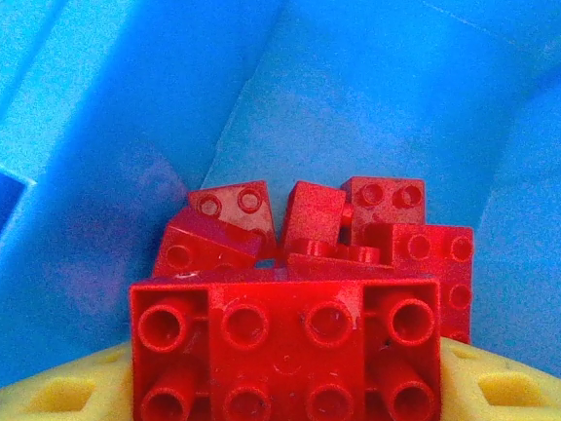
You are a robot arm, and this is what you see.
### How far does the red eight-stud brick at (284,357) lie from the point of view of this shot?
75 millimetres

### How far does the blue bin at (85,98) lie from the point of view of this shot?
64 millimetres

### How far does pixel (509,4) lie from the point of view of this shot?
169 millimetres

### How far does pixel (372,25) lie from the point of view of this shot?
185 millimetres

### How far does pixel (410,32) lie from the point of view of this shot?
186 millimetres

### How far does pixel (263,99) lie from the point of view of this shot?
177 millimetres

